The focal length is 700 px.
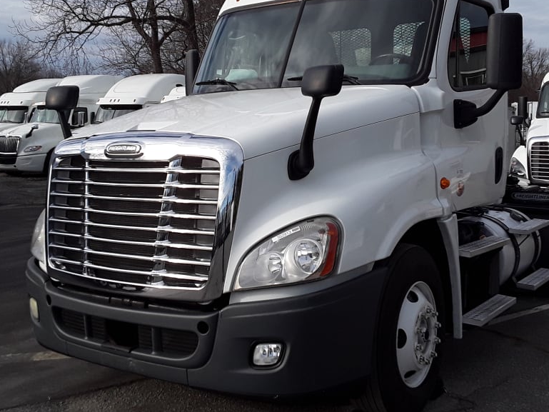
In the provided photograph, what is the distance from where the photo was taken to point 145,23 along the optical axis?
2379 cm

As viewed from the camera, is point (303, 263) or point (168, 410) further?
point (168, 410)

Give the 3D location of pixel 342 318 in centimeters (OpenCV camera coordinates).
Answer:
(32, 52, 332)

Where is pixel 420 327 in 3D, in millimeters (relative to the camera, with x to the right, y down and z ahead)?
(813, 675, 3974)

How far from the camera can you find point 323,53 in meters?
4.60

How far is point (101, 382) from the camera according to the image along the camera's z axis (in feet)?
15.4

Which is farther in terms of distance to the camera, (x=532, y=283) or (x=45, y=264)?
(x=532, y=283)

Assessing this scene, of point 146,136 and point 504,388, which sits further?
point 504,388

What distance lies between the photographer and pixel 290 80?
4.60m

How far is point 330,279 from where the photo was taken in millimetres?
3298

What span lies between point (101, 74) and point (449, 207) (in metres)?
24.0

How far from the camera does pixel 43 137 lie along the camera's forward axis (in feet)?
70.0

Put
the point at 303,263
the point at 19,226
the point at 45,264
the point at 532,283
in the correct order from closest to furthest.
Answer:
the point at 303,263 → the point at 45,264 → the point at 532,283 → the point at 19,226

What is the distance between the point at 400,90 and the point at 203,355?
6.59ft

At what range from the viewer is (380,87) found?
14.1 ft

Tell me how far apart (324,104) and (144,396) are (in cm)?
211

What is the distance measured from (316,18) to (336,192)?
5.69ft

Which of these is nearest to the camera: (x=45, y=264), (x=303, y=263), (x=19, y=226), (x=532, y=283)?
(x=303, y=263)

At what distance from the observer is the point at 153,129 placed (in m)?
3.66

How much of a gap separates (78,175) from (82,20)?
70.9ft

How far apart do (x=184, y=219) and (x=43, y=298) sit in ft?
3.53

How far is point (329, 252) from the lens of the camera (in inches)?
130

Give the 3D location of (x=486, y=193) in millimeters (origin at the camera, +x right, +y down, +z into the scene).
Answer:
(1589, -92, 5277)
